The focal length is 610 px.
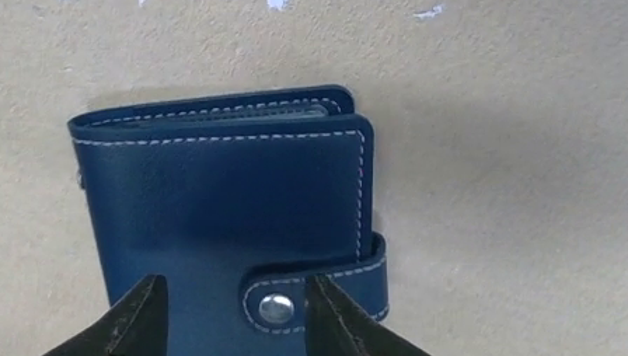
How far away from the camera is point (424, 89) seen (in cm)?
16.1

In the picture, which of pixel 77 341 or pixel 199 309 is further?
pixel 199 309

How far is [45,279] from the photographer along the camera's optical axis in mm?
183

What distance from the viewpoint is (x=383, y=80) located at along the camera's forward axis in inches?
6.31

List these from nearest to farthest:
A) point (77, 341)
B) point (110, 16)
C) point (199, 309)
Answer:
point (77, 341) → point (110, 16) → point (199, 309)

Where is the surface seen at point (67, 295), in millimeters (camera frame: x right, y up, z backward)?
(-79, -37, -185)

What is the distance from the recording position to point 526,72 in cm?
16.1

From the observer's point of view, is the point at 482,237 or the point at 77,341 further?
the point at 482,237

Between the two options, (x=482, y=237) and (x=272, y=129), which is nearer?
(x=272, y=129)

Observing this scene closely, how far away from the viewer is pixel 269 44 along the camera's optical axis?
15.6 centimetres

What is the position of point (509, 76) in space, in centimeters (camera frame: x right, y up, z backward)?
(4.8, 2.5, -16.1)

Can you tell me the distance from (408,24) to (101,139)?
0.081 metres

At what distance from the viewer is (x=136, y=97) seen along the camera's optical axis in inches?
6.29

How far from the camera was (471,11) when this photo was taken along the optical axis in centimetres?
15.4

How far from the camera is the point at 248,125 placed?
153 millimetres

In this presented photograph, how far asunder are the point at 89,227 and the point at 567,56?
0.449 ft

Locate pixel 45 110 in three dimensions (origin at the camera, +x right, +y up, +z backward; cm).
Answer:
(-7.3, 1.9, -16.0)

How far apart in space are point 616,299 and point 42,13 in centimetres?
18.0

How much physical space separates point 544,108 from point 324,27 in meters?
0.060

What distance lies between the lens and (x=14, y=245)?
0.177 m

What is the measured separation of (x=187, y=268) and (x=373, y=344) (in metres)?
0.082

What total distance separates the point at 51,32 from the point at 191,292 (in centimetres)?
7.9

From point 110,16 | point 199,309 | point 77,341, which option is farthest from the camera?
point 199,309
